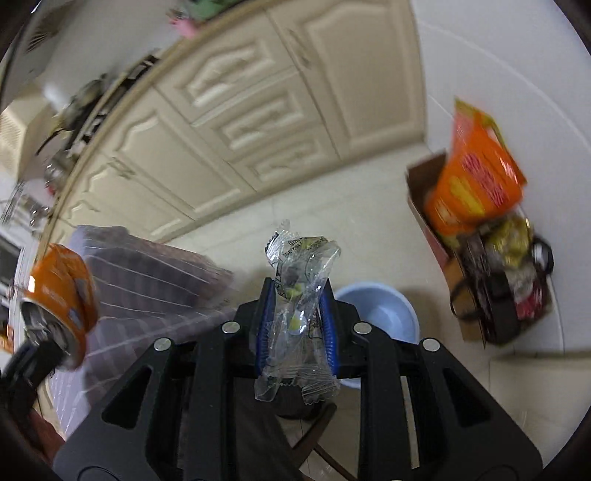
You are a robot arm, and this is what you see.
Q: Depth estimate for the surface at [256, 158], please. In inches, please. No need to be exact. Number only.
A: 34
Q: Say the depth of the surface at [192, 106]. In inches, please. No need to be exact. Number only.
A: 24
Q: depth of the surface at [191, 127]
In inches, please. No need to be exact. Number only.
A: 27
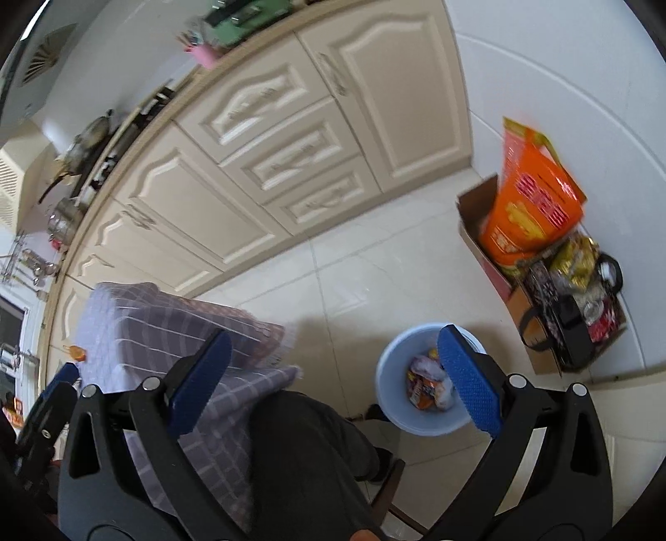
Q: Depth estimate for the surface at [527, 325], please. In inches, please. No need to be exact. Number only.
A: 15
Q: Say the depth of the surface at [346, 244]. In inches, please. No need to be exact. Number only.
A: 41
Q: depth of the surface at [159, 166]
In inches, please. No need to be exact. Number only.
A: 25
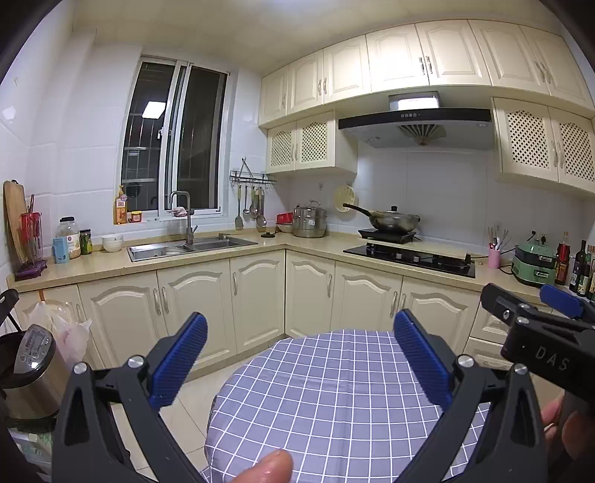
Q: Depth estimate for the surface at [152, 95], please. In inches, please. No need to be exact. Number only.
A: 48
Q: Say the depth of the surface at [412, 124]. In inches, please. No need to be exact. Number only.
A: 38
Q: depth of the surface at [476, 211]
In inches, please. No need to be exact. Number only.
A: 45
